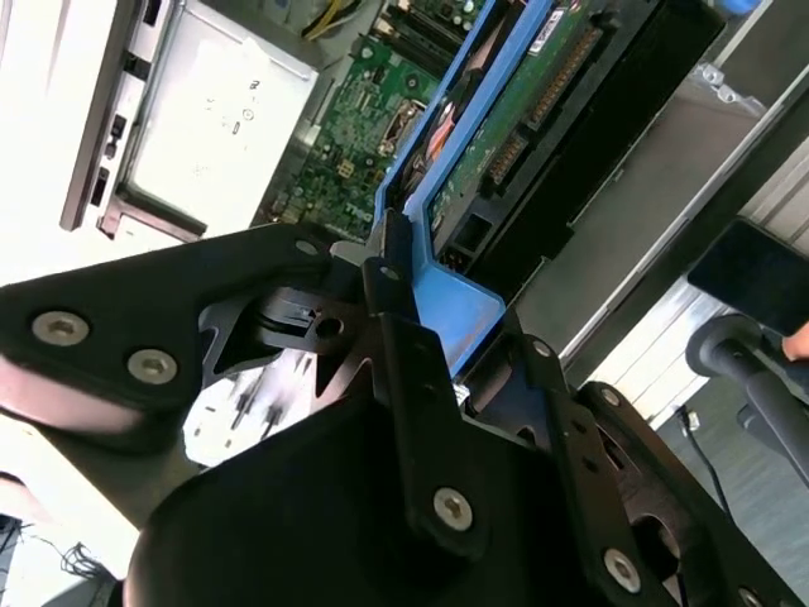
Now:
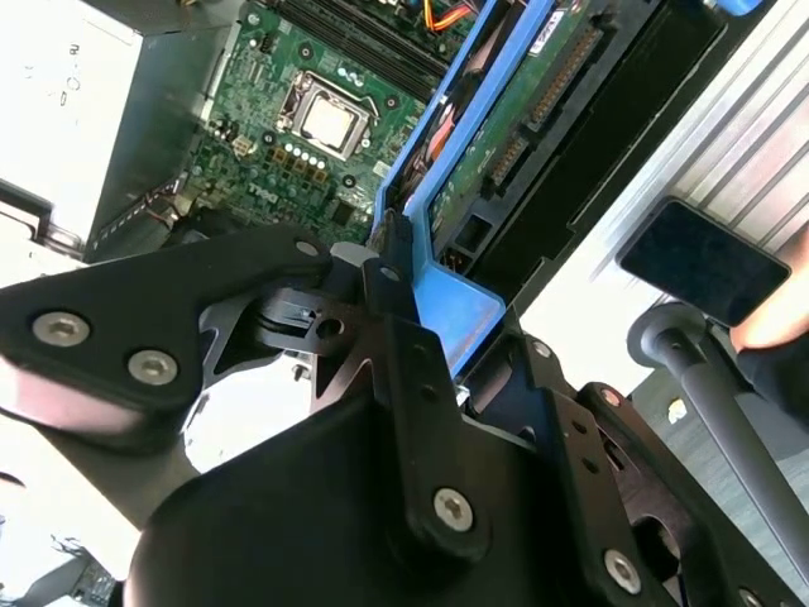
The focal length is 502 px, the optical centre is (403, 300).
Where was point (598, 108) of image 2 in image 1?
moved
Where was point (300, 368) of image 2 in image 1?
hidden
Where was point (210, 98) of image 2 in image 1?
[316, 124]
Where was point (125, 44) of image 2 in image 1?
[302, 80]
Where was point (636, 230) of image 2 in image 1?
hidden
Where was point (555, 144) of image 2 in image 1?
moved
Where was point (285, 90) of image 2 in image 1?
[389, 117]
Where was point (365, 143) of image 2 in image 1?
hidden
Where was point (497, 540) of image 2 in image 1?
on the gripper
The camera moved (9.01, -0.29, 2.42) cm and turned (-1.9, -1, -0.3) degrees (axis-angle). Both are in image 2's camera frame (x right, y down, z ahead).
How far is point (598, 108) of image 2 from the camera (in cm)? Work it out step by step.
In image 1: it moved, so can't triangulate
Depth by eye: about 11.7 cm
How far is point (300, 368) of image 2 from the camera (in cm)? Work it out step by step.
In image 1: hidden, so can't triangulate
Depth by eye: about 33.7 cm
